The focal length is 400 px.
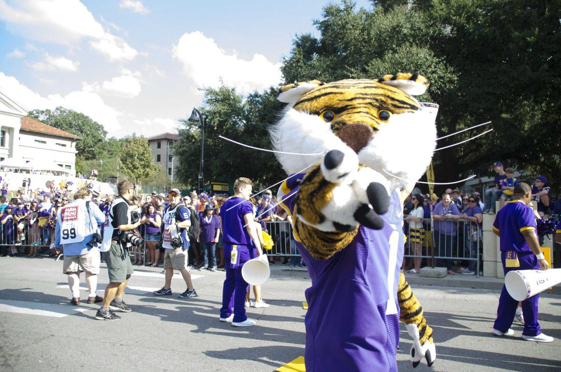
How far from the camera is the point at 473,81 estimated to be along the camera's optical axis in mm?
15102

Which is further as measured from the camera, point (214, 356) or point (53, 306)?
point (53, 306)

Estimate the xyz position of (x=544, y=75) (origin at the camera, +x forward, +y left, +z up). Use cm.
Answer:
(1357, -886, 370)

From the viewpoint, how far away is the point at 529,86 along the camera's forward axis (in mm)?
14250

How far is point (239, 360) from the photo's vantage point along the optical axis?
14.7 ft

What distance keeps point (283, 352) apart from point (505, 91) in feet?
44.9

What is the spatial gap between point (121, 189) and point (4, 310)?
2.55m

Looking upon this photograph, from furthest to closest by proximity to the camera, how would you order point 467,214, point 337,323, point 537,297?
point 467,214, point 537,297, point 337,323

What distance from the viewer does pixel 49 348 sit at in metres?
4.73

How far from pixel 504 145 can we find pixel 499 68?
3.53m

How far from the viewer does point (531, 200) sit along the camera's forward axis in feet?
27.3

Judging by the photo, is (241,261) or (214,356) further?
(241,261)

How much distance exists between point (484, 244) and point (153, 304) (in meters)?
6.81

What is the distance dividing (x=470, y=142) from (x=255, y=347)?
1752 centimetres

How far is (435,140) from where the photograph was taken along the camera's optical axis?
6.37 feet

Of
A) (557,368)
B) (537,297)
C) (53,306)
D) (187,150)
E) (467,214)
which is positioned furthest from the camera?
(187,150)

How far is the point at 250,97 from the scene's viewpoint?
2392cm

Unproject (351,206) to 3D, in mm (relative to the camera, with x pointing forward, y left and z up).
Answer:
(1272, -223, -63)

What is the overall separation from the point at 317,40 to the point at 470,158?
10.3m

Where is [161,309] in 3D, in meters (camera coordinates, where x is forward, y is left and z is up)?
(6.66, 1.95, -2.02)

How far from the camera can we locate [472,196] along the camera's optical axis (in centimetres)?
944

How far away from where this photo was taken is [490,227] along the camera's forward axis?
8.63 meters
